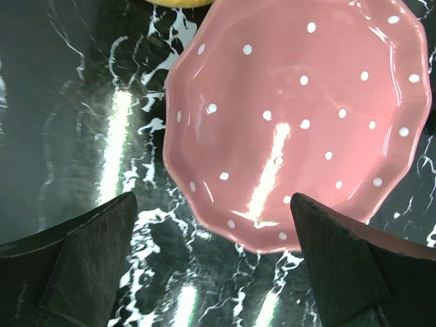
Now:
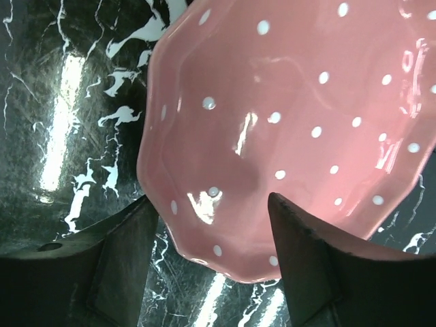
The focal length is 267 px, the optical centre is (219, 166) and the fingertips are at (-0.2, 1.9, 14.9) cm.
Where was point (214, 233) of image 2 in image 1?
[227, 209]
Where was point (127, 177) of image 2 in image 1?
[162, 172]
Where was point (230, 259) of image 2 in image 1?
[243, 231]
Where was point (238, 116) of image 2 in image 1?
[236, 116]
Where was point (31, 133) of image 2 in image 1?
[94, 142]
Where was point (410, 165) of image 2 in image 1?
[403, 147]
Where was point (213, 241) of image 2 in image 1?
[227, 216]
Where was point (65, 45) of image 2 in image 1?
[114, 79]
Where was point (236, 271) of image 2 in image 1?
[250, 242]
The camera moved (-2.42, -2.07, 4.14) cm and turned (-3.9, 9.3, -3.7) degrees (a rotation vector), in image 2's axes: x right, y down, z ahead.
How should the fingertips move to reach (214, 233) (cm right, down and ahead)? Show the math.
In image 1: (227, 209)
Lens distortion: small
Corrected for the turn = (227, 209) rotated by (3.9, -9.3, 3.7) degrees = (181, 190)
Shift in y = 190 - 233 = -43 px
Pixels from centre = 190 - 166 = 24 px
Depth = (focal length * move down - pixels from centre * move ahead) / shift = (267 * (-2.07) - 24 * 4.14) / (-43) = (-552.69 - 99.36) / (-43) = -652.05 / (-43) = 15.2 cm
Right of the camera = (x - centre x) * depth / focal length = (214 - 219) * 15.2 / 267 = -0.3 cm
Down from the camera = (y - centre y) * depth / focal length = (233 - 166) * 15.2 / 267 = 3.8 cm
From the fingertips = (right, down, depth) - fingertips = (-0.3, 3.8, 15.2) - (-0.2, 1.9, 14.9) = (-0.1, 1.9, 0.3) cm
Would closing now pinch that exact spot? maybe
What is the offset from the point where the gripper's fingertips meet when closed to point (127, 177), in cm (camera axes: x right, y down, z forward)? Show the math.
In image 1: (162, 172)
Lens distortion: small
Corrected for the turn = (162, 172) rotated by (3.9, -9.3, 3.7) degrees = (115, 148)
Shift in y = 148 - 177 = -29 px
Pixels from centre = 148 - 166 = -18 px
Depth = (focal length * move down - pixels from centre * move ahead) / shift = (267 * (-2.07) - (-18) * 4.14) / (-29) = (-552.69 - (-74.52)) / (-29) = -478.17 / (-29) = 16.5 cm
Right of the camera = (x - centre x) * depth / focal length = (127 - 219) * 16.5 / 267 = -5.7 cm
Down from the camera = (y - centre y) * depth / focal length = (177 - 166) * 16.5 / 267 = 0.7 cm
From the fingertips = (right, down, depth) - fingertips = (-5.7, 0.7, 16.5) - (-0.2, 1.9, 14.9) = (-5.5, -1.2, 1.6) cm
Would closing now pinch that exact spot? no
